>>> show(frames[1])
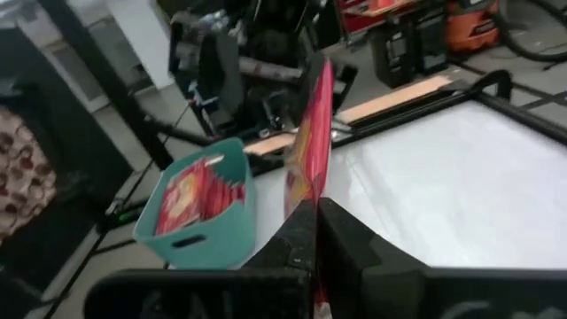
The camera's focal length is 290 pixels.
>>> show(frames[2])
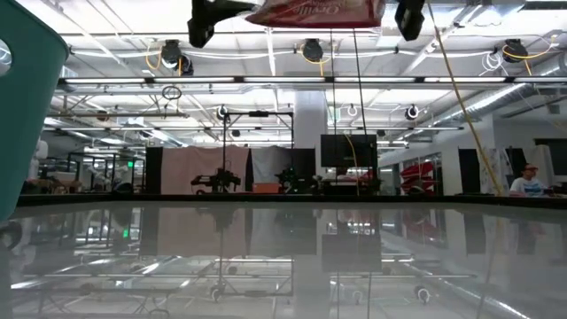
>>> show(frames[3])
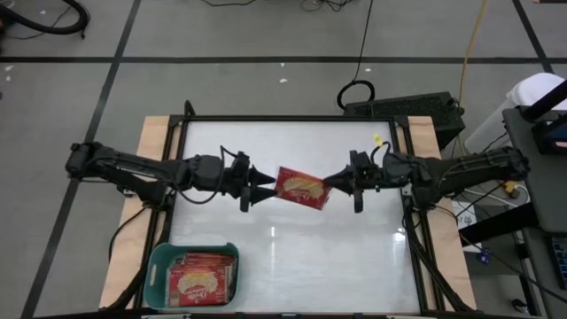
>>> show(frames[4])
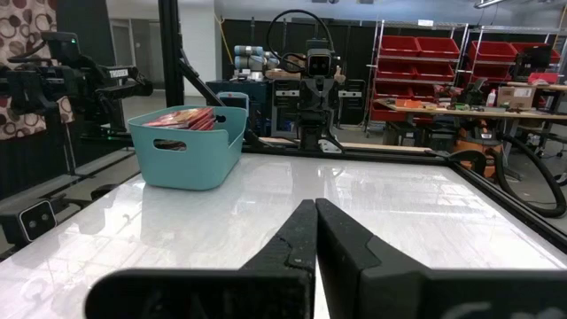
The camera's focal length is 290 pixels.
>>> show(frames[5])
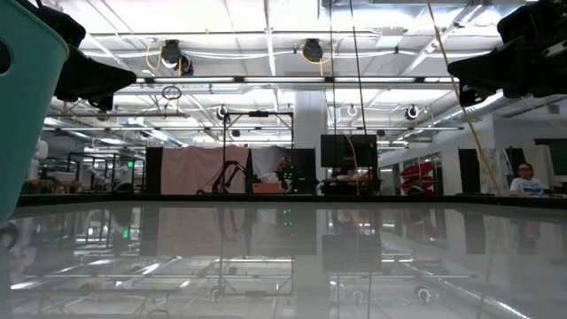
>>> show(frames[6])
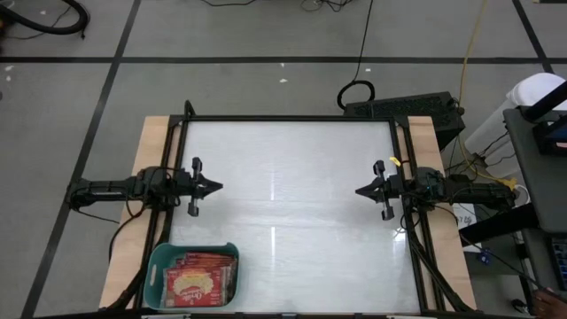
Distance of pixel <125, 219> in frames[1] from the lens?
2.5 ft
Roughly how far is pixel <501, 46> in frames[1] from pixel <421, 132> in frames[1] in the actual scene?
9.2 ft
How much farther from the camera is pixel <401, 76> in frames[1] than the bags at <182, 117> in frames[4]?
7.0 ft
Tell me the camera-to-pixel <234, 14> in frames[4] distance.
14.4 ft
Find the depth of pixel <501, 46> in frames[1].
8.5 ft
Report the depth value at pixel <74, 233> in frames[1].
7.7 ft
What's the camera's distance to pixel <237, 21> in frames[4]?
14.2 ft
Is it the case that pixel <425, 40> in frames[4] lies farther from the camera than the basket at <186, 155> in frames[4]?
yes
